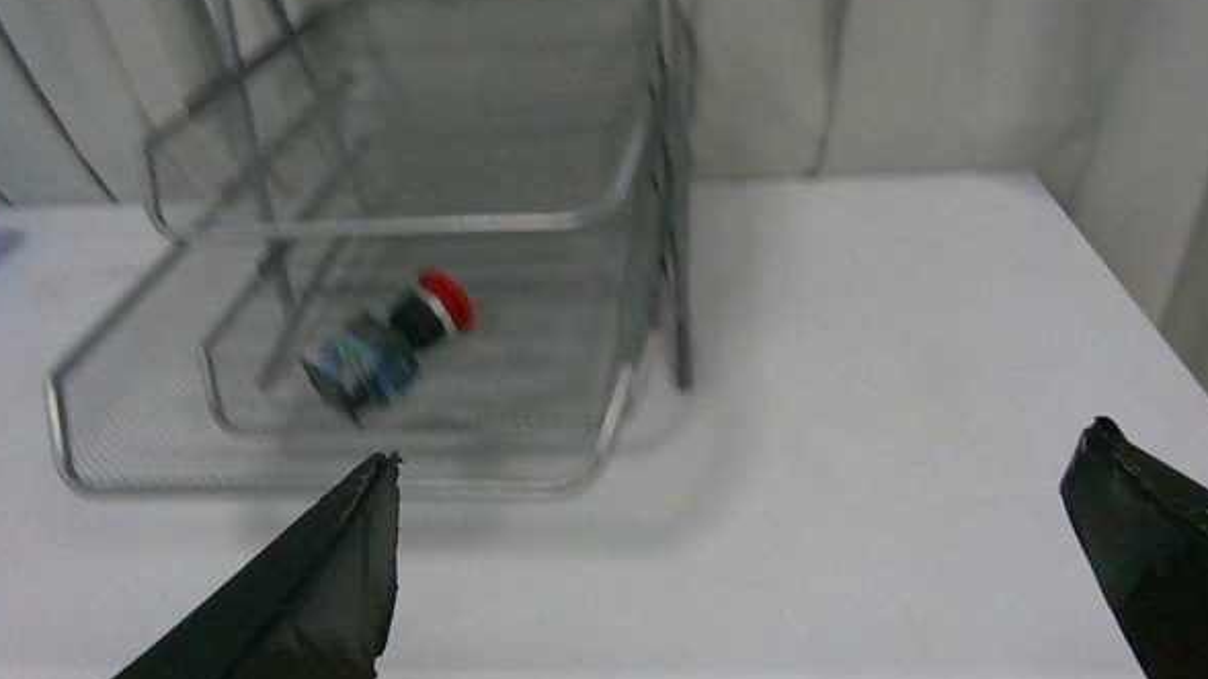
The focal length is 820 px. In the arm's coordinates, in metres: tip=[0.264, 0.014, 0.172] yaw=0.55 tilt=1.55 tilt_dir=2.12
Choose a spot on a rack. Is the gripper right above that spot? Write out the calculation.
Rack: pixel (99, 398)
Where the gripper would land: below the image
Gap right in the image ≈ -0.260 m
Gap up in the image ≈ 0.210 m
Image right, in the arm's axes = (cos(yaw), sin(yaw)) = (cos(0.55), sin(0.55)) = (0.853, 0.523)
Image up, in the arm's axes = (-sin(yaw), cos(yaw)) = (-0.523, 0.853)
Move = gap right × image right + gap up × image up = -0.260 × (0.853, 0.523) + 0.210 × (-0.523, 0.853) = (-0.332, 0.043) m
New position = tip + move = (0.264, 0.014) + (-0.332, 0.043) = (-0.068, 0.057) m
Distance to move = √((-0.332)² + 0.043²) = 0.335 m
Lined up (within 0.02 m)? 0.335 ≥ 0.02, so no
